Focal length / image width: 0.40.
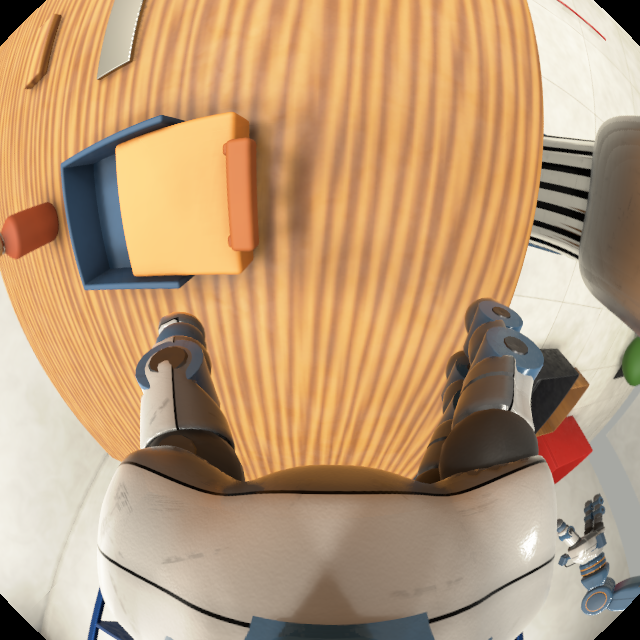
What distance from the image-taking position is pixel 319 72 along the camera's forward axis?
14.9 cm

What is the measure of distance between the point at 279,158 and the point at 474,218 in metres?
0.20

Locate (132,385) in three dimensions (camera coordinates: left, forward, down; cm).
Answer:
(35.8, 38.1, 12.5)

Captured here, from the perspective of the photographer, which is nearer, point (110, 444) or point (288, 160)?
point (288, 160)

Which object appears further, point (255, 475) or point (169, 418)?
point (255, 475)

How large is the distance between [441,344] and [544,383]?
188.8cm

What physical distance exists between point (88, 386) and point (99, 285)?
0.42 m

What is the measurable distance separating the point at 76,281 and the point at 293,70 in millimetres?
417

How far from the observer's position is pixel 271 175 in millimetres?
204

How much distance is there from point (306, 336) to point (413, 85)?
0.959 feet

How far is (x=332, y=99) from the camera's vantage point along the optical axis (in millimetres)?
164

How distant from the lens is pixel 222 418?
6.7 cm

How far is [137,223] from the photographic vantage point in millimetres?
183

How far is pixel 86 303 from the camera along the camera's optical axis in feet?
0.95

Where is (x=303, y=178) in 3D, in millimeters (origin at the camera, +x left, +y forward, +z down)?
(15, 205, -128)

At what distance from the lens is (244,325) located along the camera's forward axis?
0.29 meters

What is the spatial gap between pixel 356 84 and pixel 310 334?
0.881 ft

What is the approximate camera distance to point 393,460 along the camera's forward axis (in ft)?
1.48

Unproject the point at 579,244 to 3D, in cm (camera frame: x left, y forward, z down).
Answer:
(-47.9, 27.6, -13.9)

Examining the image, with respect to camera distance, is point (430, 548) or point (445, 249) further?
point (445, 249)

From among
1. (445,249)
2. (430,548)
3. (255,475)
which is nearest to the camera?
(430,548)

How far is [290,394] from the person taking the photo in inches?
13.81

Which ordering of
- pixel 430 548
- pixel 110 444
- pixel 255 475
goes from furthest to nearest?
1. pixel 110 444
2. pixel 255 475
3. pixel 430 548
